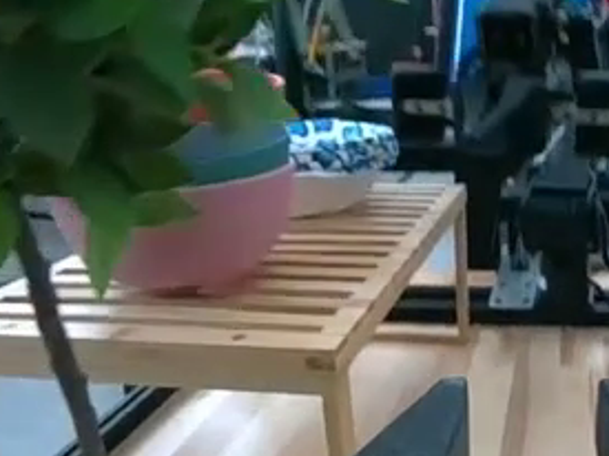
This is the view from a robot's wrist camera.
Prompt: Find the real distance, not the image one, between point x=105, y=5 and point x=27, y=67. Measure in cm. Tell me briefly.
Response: Taking depth into account, point x=105, y=5 and point x=27, y=67 are 2.3 cm apart.

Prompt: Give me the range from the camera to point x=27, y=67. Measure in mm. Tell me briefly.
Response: The depth of point x=27, y=67 is 183 mm.

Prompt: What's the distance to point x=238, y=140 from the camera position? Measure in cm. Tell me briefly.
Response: Point x=238, y=140 appears at a camera distance of 42.5 cm.

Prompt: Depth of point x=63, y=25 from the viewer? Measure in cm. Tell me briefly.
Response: Along the camera's viewing axis, point x=63, y=25 is 18.1 cm out.

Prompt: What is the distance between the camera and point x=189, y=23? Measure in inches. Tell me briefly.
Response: From where the picture was taken, point x=189, y=23 is about 7.7 in away.

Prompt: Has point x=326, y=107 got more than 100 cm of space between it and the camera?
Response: yes

